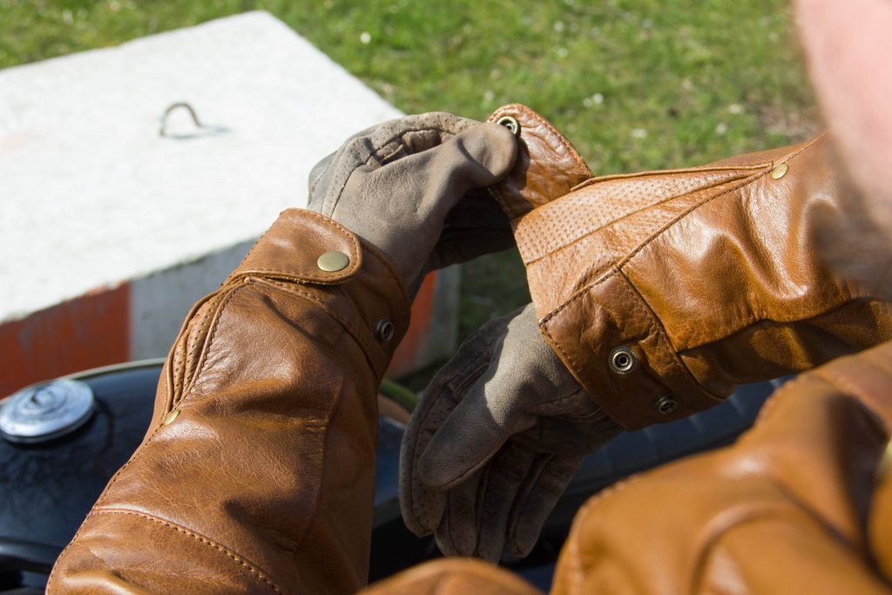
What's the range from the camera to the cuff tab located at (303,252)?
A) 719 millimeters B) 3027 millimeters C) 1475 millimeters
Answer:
A
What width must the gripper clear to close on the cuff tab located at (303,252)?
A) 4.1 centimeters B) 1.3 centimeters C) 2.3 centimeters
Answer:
A
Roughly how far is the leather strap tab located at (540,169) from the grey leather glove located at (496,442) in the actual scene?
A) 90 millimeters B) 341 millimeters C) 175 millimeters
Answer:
C
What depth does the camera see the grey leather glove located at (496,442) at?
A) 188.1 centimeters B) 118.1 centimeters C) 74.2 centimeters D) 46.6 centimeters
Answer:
C
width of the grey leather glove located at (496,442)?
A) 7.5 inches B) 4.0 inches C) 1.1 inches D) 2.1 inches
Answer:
B
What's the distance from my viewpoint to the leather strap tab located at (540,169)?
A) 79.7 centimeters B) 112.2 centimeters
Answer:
A
